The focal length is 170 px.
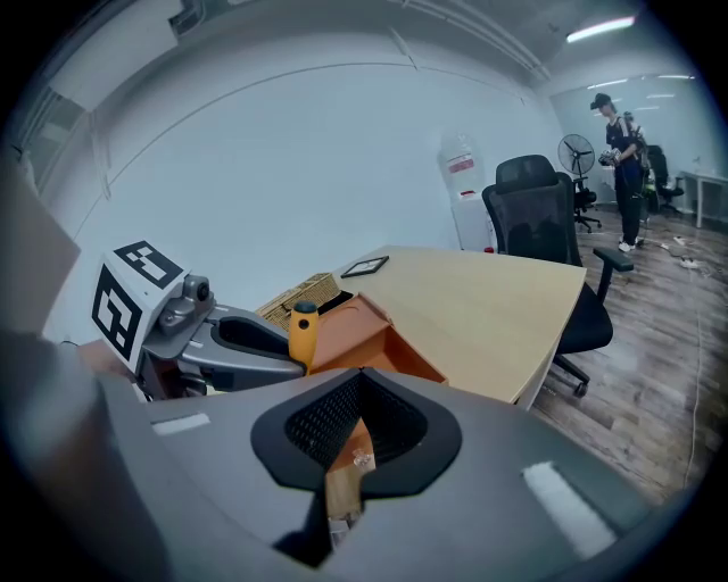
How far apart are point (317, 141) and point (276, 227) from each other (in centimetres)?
57.7

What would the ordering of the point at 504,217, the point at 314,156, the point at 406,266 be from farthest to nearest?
the point at 314,156 → the point at 504,217 → the point at 406,266

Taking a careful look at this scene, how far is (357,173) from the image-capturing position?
95.0 cm

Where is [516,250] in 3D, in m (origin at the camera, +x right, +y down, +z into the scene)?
(0.818, -0.192, 0.738)

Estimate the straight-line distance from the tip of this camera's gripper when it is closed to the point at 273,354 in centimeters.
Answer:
7.9

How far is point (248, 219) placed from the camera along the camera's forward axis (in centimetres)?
81.0

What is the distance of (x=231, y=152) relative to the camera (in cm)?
67.4

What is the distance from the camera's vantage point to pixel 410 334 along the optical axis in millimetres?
314

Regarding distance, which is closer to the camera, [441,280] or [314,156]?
[441,280]

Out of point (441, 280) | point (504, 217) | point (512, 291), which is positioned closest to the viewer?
point (512, 291)

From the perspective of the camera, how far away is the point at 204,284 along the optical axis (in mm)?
124

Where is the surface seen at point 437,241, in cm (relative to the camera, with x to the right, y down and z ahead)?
(56.4, -34.9, 126.0)

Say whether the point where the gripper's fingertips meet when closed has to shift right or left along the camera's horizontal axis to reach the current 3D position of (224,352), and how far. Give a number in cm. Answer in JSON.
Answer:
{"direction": "left", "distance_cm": 10.2}

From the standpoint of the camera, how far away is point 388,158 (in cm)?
98.7

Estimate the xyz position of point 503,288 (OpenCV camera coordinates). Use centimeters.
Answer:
(28.5, 0.4, 29.9)

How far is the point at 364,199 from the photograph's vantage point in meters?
1.00

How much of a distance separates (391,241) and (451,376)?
3.358 ft

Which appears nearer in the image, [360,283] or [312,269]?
[360,283]

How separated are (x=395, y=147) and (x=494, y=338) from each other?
1282mm

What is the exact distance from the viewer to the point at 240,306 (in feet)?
2.93

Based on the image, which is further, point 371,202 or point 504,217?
point 371,202

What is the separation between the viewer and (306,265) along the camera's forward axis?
0.98 metres

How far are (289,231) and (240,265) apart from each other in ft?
1.12

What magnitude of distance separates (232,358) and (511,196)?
119.7cm

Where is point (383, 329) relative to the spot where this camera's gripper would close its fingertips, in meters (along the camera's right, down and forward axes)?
(0.036, 0.013, 0.153)

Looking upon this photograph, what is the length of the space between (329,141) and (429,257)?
92.0cm

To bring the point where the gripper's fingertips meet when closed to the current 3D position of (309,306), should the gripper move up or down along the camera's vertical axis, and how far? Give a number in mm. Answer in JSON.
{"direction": "up", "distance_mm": 36}
